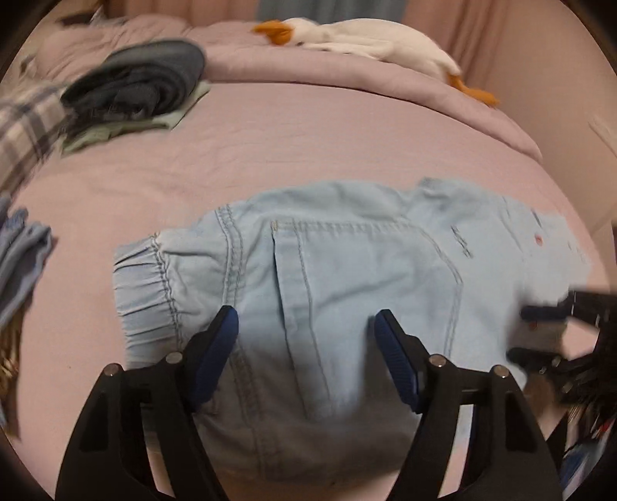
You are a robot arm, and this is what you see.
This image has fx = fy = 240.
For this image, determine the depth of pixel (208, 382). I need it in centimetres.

roughly 6.8 centimetres

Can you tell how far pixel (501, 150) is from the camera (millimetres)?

roughly 443 millimetres

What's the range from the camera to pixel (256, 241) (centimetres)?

roughly 12.4 centimetres

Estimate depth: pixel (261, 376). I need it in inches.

roughly 3.9 inches

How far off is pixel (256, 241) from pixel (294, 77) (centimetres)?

roughly 44.2 centimetres

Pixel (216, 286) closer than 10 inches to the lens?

yes

